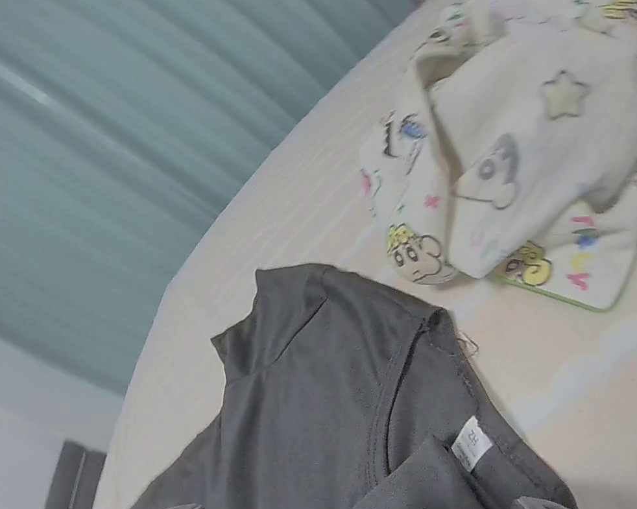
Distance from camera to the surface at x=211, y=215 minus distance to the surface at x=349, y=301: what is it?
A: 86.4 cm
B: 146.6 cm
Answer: B
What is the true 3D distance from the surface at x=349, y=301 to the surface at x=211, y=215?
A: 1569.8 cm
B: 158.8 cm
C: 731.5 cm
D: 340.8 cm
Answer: B
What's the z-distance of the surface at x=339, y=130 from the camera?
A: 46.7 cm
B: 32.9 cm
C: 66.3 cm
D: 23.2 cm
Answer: C
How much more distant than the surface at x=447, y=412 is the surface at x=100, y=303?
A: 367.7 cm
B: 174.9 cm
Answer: B
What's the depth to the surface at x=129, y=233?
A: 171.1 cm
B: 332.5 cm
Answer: A
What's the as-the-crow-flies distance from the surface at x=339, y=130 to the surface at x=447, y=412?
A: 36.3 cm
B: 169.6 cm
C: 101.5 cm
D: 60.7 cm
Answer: D
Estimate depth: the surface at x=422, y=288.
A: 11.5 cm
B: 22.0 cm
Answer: B
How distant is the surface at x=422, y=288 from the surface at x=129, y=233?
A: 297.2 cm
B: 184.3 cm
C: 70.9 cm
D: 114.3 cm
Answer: B
